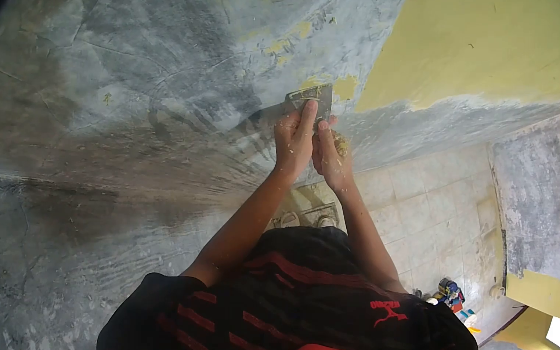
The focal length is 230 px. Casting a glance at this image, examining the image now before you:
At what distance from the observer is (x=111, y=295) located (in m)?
0.38

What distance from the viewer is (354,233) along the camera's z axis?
1.309ft

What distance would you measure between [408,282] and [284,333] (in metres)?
2.59

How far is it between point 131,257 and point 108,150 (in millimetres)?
346

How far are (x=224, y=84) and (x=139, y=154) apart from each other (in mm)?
265

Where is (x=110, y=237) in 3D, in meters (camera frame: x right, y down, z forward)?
(-0.455, 0.152, 0.460)

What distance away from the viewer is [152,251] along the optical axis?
0.63 meters

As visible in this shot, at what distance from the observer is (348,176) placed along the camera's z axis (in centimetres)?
39.5

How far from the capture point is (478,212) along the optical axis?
2.02 meters

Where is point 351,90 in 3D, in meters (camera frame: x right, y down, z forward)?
(0.128, -0.156, 0.379)

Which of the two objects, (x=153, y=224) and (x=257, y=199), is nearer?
(x=257, y=199)

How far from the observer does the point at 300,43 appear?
0.23 meters

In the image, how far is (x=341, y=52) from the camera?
0.26 m

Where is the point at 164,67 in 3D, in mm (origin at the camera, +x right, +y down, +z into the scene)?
(-125, -118, 203)

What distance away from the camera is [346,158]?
385mm

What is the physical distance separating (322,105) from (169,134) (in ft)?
0.90

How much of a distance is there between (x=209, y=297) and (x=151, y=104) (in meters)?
0.25

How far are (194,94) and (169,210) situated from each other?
0.67 metres

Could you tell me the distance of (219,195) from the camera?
1.34 metres

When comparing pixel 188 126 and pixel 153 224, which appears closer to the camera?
pixel 188 126
